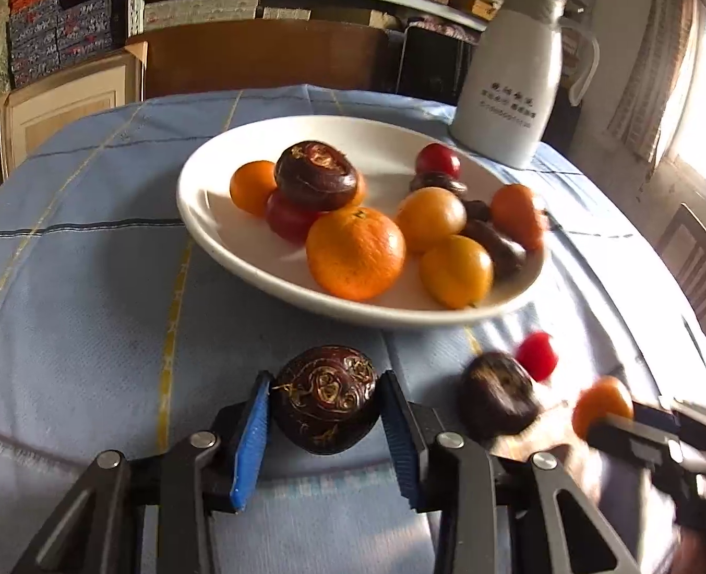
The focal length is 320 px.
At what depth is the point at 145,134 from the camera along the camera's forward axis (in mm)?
294

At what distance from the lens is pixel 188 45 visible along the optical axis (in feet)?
2.34

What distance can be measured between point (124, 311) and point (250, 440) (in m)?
0.12

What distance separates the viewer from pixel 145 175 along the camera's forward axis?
0.23 m

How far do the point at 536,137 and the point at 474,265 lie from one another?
37.6 centimetres

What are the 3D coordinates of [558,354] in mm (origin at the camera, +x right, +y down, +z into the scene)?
(114, 35, 147)

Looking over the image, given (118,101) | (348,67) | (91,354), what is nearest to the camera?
(91,354)

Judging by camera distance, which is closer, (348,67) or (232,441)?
(232,441)

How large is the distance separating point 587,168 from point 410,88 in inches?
36.95

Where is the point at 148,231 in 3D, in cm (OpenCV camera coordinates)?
(-13.6, -3.9, 18.2)

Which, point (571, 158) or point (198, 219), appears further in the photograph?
point (571, 158)

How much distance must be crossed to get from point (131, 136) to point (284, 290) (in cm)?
34.5

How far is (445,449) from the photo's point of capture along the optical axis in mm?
73

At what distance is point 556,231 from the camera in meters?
0.29

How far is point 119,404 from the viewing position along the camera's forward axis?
0.11 metres

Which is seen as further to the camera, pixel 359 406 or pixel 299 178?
pixel 299 178

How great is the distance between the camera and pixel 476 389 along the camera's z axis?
0.13 m

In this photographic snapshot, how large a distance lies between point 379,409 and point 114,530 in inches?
3.68

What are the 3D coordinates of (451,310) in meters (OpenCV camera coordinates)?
(0.049, 0.012, 0.156)

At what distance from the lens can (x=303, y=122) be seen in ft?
0.90

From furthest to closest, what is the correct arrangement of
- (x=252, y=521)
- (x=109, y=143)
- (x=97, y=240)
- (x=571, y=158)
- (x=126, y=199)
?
(x=571, y=158)
(x=109, y=143)
(x=126, y=199)
(x=97, y=240)
(x=252, y=521)

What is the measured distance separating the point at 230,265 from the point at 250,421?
6.7 cm

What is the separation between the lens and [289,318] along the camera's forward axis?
15.8 centimetres
